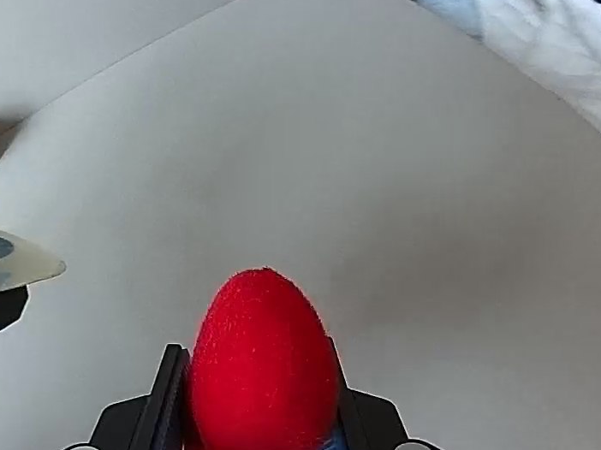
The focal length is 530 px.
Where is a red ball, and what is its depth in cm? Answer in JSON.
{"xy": [262, 380], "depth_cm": 10.3}
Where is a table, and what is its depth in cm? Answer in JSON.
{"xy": [506, 294], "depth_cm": 17.8}
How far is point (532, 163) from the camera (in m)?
0.204
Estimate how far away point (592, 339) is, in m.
0.160
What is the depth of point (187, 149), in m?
0.253
